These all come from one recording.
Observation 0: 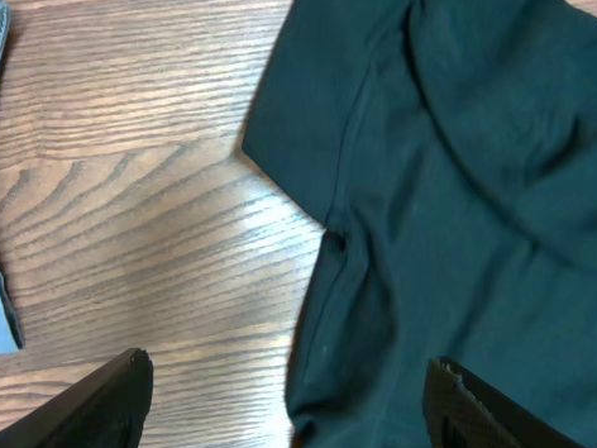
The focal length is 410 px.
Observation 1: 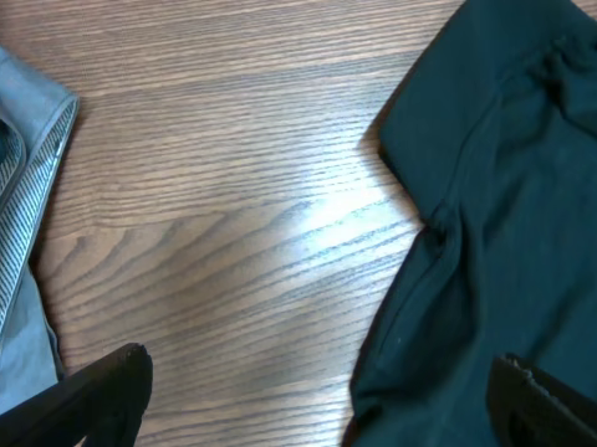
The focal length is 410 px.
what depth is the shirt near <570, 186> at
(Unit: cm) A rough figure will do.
28 centimetres.

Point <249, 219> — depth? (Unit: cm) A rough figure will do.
27 centimetres.

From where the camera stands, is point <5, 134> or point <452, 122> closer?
Point <5, 134>.

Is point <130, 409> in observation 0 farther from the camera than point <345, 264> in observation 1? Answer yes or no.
No.

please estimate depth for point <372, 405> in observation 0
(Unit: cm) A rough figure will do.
27 centimetres.

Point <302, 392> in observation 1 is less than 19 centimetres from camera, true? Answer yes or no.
No.

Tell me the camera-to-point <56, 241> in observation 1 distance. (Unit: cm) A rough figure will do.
27 centimetres.

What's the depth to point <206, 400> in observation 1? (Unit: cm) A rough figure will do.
27 centimetres.

